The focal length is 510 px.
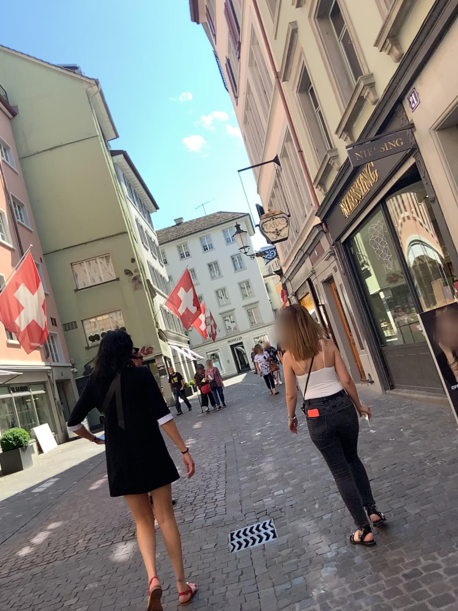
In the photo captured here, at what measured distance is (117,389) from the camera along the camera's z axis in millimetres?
3123

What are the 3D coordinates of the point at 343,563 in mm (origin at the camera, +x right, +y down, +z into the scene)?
(665, 1518, 2982)

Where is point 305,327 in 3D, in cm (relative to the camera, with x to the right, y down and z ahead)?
(50, 15, 336)

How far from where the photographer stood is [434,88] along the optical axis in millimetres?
4539

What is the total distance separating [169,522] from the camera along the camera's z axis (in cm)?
315

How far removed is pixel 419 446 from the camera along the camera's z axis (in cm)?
475

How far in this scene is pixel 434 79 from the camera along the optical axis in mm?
4555

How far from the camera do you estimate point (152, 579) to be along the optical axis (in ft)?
9.87

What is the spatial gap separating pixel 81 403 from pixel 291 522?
1.90 m

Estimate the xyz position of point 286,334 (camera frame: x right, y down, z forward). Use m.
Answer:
(0.38, 0.20, 3.39)

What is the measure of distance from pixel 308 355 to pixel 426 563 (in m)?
1.33

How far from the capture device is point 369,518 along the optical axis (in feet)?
10.4

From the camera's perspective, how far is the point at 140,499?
3.09 m

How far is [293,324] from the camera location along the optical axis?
11.1 ft

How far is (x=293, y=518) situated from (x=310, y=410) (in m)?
1.26
